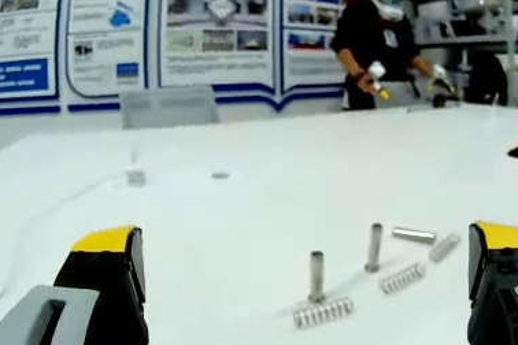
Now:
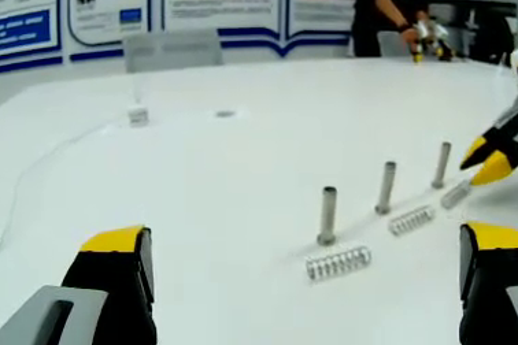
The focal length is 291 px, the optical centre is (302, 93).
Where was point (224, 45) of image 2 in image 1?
[219, 101]
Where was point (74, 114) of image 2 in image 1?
[72, 170]
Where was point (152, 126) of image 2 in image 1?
[149, 187]
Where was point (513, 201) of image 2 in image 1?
hidden
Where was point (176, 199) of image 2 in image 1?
[172, 260]
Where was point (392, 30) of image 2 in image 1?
[385, 80]
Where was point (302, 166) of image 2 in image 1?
[294, 228]
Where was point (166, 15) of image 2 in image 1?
[162, 71]
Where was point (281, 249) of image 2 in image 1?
[273, 309]
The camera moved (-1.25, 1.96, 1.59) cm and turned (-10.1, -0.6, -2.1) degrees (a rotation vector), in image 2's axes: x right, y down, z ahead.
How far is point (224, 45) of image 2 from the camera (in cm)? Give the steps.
Same point in image 1: (219, 101)
Lens distortion: small
Corrected for the turn = (219, 101) rotated by (10.1, 0.6, 2.1) degrees = (222, 46)
Shift in x = 222 − 224 = -2 px, too small to triangulate
Depth ≈ 223.3 cm
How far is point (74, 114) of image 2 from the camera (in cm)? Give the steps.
Same point in image 1: (72, 170)
Lens distortion: too large to triangulate
Depth ≈ 51.0 cm
